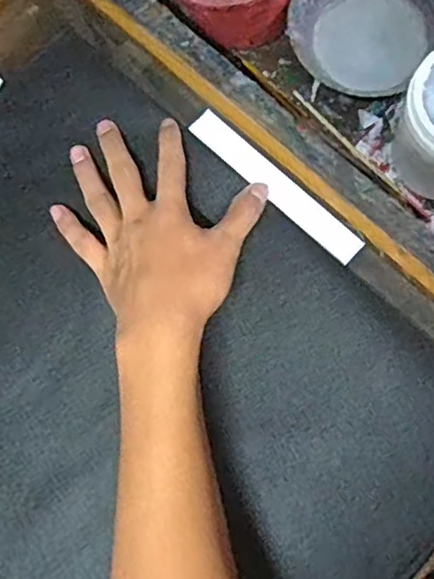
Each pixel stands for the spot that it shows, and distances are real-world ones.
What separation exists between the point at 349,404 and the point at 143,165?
0.766 ft

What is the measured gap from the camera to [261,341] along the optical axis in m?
0.44

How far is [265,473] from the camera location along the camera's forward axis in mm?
430

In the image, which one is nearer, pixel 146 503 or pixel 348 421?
pixel 146 503

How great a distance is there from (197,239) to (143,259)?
3.8 centimetres

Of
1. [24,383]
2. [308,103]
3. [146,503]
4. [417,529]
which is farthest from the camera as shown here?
[308,103]

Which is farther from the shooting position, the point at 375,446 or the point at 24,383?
the point at 24,383

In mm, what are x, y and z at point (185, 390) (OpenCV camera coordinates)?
(-17, 58, 369)

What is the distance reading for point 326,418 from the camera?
1.419 feet

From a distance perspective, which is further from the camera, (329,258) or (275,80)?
(275,80)

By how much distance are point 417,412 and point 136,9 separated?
384mm

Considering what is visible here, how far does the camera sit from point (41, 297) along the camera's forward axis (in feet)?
1.57

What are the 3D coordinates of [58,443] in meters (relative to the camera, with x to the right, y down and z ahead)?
(-0.110, 0.108, 0.464)

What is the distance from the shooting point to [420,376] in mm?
427

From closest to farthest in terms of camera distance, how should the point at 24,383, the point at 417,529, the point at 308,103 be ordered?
the point at 417,529
the point at 24,383
the point at 308,103

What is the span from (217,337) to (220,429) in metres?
0.06

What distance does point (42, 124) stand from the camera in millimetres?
497

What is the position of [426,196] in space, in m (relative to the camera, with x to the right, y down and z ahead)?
(0.207, -0.091, 0.587)

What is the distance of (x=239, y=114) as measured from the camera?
47.9 centimetres

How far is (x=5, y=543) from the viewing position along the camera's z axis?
0.46 meters

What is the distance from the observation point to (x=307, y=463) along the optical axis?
1.407 ft

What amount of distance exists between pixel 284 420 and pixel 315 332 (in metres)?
0.07

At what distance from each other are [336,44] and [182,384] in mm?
413
